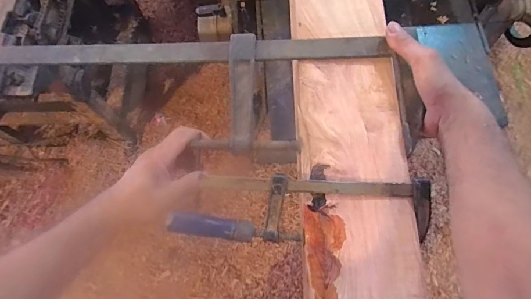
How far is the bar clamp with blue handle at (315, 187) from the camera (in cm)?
37.8
